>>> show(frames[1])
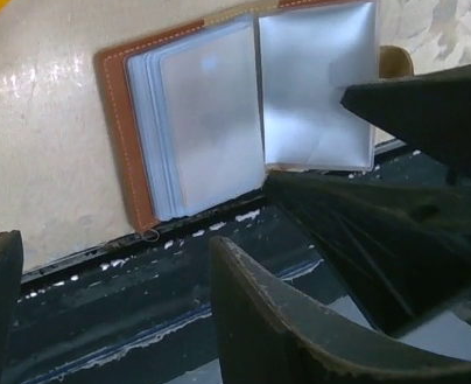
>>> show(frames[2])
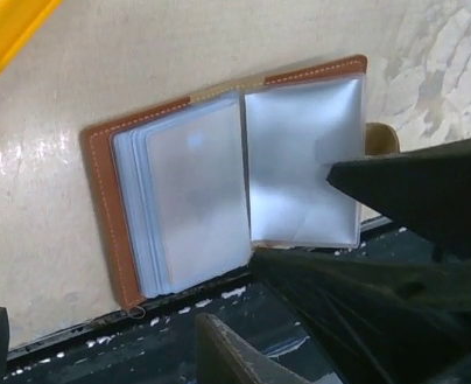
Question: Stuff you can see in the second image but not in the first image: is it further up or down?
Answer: up

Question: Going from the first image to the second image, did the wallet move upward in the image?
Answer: no

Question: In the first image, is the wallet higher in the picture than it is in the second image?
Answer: yes

